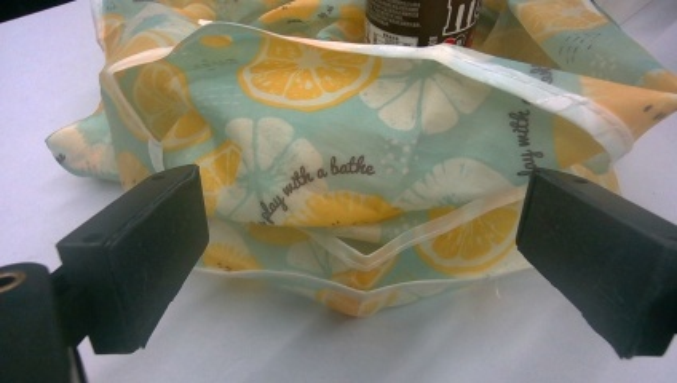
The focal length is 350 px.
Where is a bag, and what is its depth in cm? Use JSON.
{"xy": [368, 147], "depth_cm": 10.2}
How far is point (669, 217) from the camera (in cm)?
14.6
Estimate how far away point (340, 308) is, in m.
0.12
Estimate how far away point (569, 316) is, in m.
0.12
